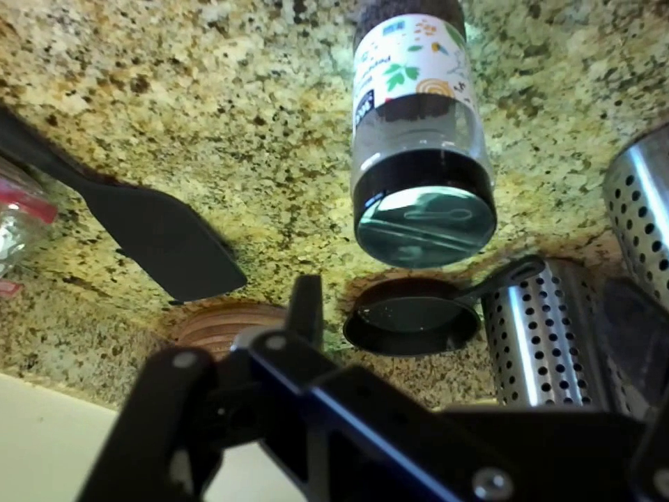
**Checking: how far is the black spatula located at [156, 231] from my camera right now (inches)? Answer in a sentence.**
The black spatula located at [156, 231] is at a depth of 18.9 inches.

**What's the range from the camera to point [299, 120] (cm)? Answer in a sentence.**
The distance between the lens and point [299, 120] is 37.5 centimeters.

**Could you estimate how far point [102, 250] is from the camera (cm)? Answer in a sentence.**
The camera sees point [102, 250] at a depth of 52.3 centimeters.

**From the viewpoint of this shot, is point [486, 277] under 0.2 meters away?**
no

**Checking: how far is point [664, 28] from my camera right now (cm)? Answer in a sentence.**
The distance between the lens and point [664, 28] is 30.6 centimeters.

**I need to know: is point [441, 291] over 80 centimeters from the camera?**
no

